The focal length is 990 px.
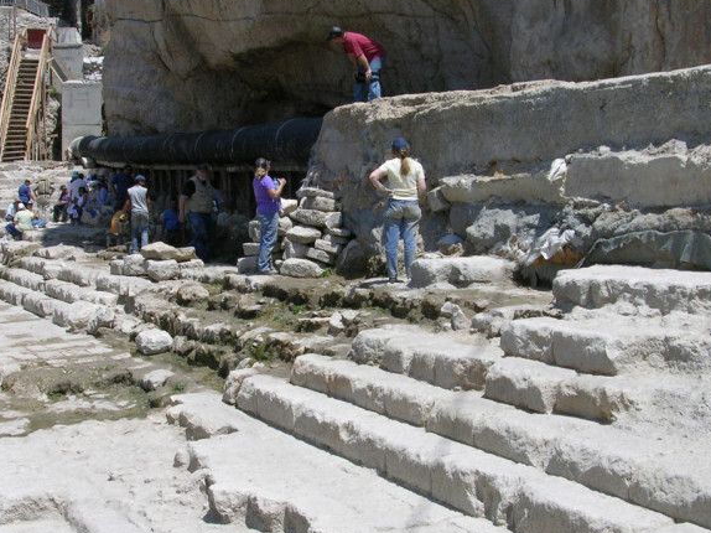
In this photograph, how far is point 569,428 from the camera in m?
4.34

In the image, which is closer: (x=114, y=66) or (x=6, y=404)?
(x=6, y=404)

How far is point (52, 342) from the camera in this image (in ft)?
31.0

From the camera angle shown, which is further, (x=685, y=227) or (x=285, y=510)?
(x=685, y=227)

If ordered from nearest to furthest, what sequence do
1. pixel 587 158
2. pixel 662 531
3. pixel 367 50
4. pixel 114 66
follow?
pixel 662 531, pixel 587 158, pixel 367 50, pixel 114 66

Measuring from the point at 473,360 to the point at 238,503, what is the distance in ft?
4.78

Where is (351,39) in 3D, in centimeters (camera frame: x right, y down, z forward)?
(-5, -235, 1030)

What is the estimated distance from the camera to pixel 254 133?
488 inches

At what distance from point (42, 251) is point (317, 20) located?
553 centimetres

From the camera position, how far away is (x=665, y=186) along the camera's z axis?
6.37 metres

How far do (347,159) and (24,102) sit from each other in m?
16.4

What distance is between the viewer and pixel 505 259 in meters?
7.51

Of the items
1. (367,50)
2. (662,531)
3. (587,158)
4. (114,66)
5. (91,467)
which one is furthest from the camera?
(114,66)

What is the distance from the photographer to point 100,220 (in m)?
16.9

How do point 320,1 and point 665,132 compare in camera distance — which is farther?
point 320,1

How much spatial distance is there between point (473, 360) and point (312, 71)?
10128 millimetres

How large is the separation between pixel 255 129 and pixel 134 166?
4.49 m

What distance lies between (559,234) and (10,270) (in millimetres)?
9806

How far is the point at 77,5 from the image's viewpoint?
126 feet

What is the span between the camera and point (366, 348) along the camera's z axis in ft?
20.2

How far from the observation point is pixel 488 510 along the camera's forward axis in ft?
13.3

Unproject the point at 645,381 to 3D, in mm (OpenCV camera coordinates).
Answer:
(1287, 510, 4470)

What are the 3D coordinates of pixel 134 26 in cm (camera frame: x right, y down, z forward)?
(-355, -385, 1576)
